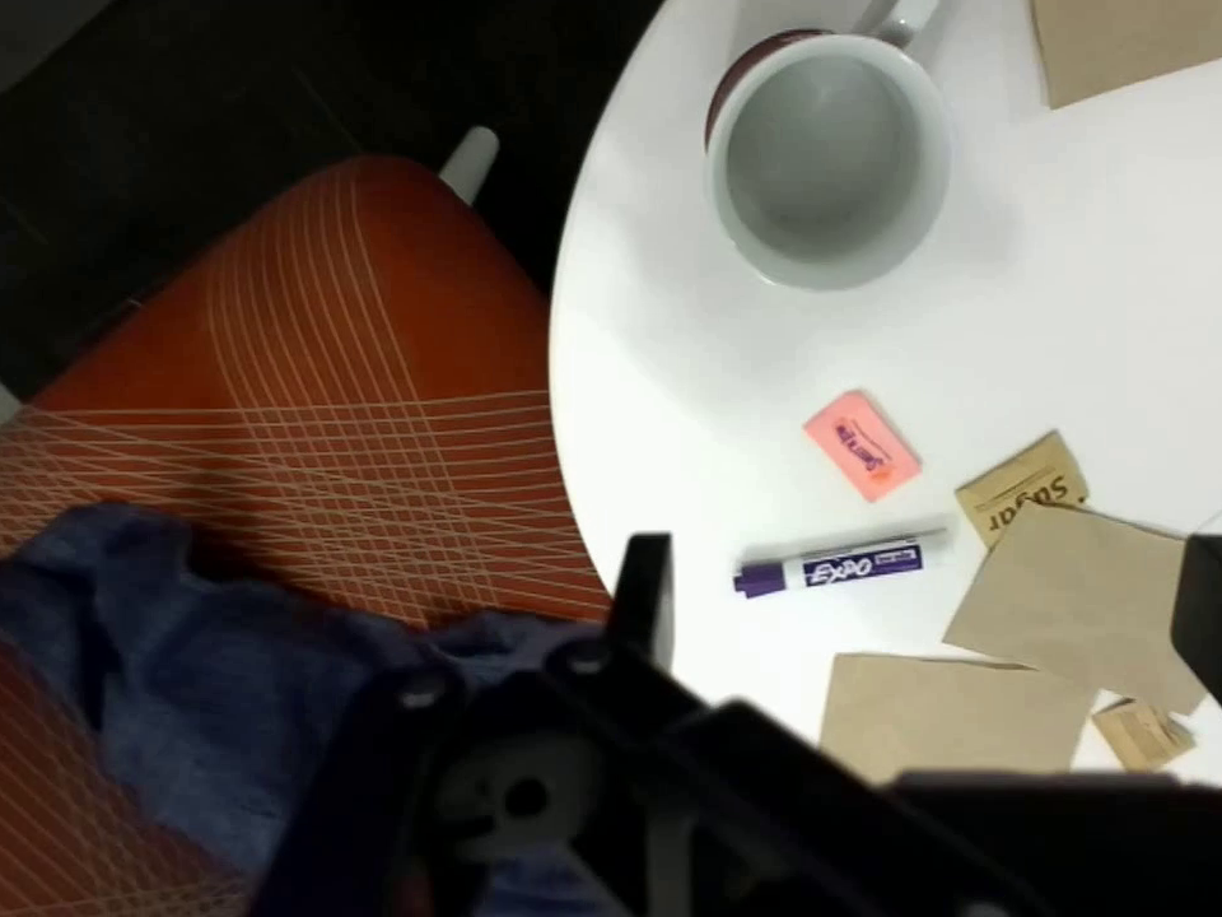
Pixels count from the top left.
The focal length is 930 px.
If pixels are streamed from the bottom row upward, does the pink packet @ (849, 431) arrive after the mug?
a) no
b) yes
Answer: a
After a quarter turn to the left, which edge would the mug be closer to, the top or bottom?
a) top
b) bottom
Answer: a
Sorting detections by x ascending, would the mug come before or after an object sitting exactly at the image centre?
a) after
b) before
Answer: a
